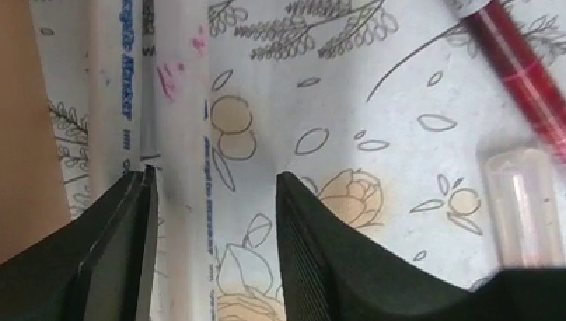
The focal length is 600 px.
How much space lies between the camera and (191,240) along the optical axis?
0.15 meters

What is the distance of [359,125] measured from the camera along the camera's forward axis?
15.2 cm

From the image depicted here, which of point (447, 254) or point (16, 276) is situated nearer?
point (16, 276)

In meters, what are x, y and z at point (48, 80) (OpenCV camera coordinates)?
(-0.059, -0.020, 0.146)

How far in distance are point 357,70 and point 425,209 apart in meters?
0.04

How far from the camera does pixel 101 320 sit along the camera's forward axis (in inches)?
3.35

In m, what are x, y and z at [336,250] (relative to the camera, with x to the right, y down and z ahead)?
(0.008, 0.013, 0.095)

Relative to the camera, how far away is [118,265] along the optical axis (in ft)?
0.33

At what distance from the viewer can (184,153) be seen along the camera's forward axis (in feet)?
0.48

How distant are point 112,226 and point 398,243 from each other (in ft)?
0.29

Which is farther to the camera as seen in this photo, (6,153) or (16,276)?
(6,153)

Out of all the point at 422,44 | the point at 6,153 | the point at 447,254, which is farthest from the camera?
the point at 447,254

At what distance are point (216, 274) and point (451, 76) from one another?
8.1 cm

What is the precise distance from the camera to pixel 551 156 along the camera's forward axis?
15.3 centimetres

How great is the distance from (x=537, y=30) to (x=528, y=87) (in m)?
0.01

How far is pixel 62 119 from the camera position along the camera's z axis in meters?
0.15

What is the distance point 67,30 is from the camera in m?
0.14

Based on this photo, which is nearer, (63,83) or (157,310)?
(63,83)

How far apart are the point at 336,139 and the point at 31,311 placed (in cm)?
10.4

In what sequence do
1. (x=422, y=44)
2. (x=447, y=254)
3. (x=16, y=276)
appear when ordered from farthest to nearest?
(x=447, y=254) → (x=422, y=44) → (x=16, y=276)

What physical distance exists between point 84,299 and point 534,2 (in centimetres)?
11.8

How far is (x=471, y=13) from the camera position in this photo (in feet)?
0.43

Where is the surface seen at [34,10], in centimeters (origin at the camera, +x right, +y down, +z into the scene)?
(-6.1, -3.6, 13.9)
